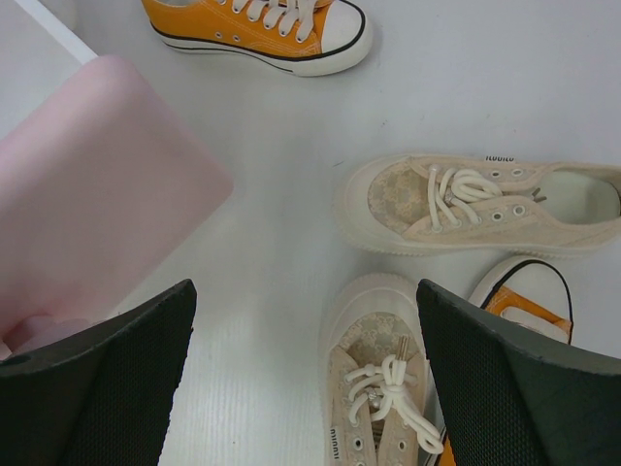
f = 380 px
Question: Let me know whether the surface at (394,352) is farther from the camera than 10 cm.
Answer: yep

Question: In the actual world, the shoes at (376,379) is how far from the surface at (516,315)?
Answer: About 12.5 cm apart.

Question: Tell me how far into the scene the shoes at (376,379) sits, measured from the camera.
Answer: The shoes at (376,379) sits about 29.9 cm away.

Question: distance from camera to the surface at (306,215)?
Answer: About 39.2 cm.

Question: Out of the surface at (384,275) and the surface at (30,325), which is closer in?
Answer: The surface at (30,325) is nearer.

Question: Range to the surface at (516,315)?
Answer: Around 30.4 cm.

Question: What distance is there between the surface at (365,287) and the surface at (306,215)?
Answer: About 10.4 cm.

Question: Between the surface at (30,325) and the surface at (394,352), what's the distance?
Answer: Roughly 25.4 cm.

